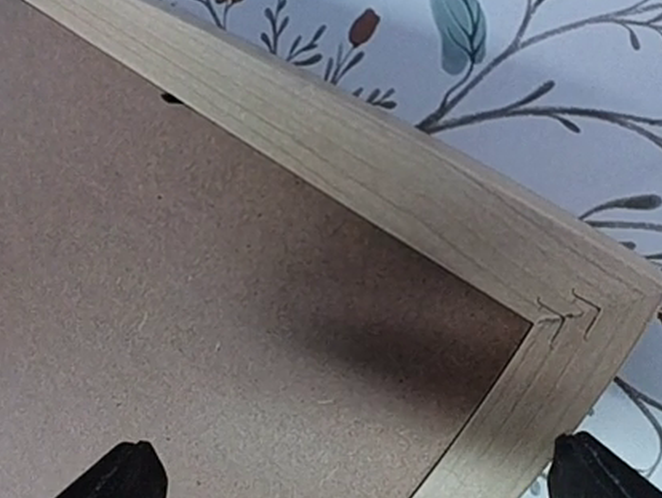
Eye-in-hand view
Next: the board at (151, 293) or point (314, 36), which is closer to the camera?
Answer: Checking the board at (151, 293) against point (314, 36), the one with less depth is point (314, 36).
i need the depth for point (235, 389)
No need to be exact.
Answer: The camera sees point (235, 389) at a depth of 14 cm.
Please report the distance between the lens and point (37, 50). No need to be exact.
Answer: The z-distance from the camera to point (37, 50) is 17 cm.
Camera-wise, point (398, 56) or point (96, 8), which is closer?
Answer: Between point (398, 56) and point (96, 8), the lens is nearest to point (398, 56).
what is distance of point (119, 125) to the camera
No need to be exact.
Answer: The depth at point (119, 125) is 16 cm.
